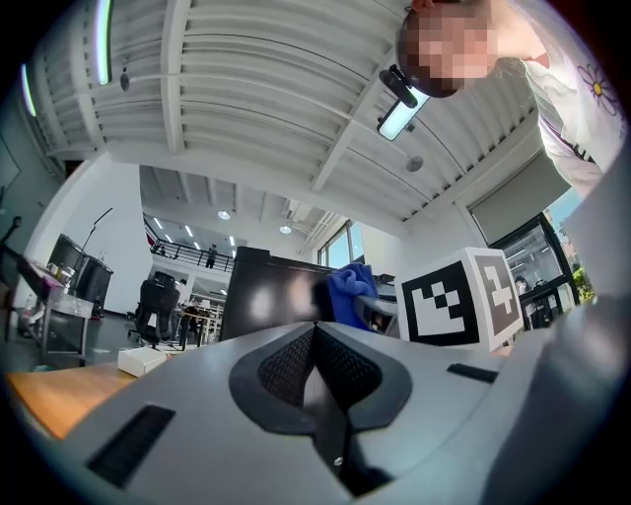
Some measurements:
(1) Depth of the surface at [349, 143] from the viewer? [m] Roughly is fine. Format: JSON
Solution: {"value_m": 1.5}
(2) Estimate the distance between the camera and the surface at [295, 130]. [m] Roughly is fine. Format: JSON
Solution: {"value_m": 1.4}
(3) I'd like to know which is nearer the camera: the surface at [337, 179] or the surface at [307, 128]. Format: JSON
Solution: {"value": "surface at [307, 128]"}
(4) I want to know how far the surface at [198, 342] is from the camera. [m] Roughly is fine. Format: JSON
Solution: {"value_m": 2.4}
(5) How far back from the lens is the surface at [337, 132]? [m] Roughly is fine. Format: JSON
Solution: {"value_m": 1.4}
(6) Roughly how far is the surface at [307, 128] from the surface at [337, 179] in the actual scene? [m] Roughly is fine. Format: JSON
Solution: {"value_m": 0.8}
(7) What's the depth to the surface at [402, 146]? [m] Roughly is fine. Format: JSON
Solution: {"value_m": 1.5}
